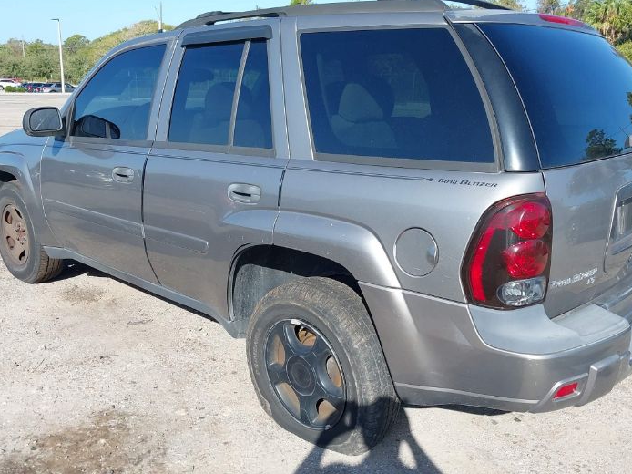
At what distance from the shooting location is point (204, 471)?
282cm

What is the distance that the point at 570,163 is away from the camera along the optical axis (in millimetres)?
2362

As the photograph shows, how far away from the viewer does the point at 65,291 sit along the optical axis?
4992mm

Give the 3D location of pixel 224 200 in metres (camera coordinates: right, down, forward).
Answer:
(-0.44, -0.18, 3.06)

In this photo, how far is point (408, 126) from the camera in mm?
2516

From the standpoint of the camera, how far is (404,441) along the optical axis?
3032 millimetres

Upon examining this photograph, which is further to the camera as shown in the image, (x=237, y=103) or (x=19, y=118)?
(x=19, y=118)

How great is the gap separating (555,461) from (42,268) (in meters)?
3.87

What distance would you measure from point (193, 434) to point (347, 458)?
766 mm

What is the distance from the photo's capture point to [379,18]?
8.81ft

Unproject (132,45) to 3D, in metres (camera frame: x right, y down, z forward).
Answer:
(-1.14, -1.19, 3.92)

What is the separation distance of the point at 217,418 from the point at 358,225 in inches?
53.7

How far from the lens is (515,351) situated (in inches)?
88.9

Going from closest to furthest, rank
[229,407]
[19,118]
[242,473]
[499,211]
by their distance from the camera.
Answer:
1. [499,211]
2. [242,473]
3. [229,407]
4. [19,118]

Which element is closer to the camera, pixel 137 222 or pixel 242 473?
pixel 242 473

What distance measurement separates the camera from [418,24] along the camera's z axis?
255cm

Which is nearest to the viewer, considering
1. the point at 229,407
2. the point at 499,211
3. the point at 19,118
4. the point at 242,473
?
the point at 499,211

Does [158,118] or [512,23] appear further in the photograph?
[158,118]

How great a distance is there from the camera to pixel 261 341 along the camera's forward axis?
3069 millimetres

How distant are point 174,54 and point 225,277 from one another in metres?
1.33

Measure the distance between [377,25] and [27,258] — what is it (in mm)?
3586

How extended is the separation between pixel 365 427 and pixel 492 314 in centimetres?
81

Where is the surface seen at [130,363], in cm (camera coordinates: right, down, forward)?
(-111, 75, 382)
